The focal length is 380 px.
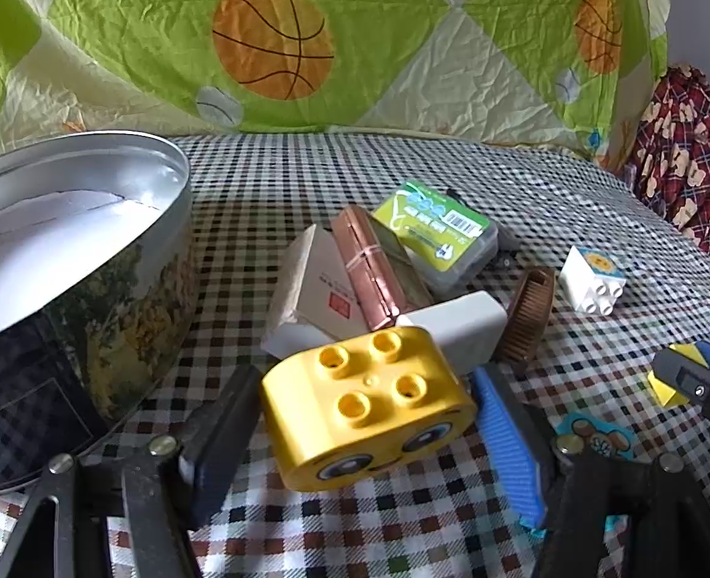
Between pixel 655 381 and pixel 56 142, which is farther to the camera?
pixel 56 142

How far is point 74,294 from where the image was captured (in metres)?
0.094

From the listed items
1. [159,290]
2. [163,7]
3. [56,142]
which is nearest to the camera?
[159,290]

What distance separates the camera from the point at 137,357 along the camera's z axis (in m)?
0.133

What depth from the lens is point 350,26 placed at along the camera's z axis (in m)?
0.386

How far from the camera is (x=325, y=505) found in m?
0.114

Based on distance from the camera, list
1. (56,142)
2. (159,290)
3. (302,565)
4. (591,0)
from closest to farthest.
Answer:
1. (302,565)
2. (159,290)
3. (56,142)
4. (591,0)

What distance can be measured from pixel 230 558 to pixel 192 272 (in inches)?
5.40

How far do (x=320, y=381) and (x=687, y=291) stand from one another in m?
0.381

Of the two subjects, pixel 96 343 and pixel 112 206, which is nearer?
pixel 96 343

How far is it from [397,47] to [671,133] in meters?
0.645

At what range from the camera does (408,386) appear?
9.7 centimetres

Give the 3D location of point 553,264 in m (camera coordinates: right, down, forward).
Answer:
(0.160, -0.018, 0.274)

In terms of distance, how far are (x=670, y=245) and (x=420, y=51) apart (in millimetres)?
422

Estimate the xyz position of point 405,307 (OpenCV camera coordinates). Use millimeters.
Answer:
(21, 8, 156)

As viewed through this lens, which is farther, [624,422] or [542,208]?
[542,208]

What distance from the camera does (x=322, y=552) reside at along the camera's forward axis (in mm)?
100

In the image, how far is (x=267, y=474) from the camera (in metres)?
0.120

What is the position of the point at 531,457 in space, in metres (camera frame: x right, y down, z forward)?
(0.039, 0.038, 0.071)

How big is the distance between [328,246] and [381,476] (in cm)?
11.1

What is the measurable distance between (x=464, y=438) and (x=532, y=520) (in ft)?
0.270

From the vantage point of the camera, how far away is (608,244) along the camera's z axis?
12.66 inches

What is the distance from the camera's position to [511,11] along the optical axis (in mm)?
408
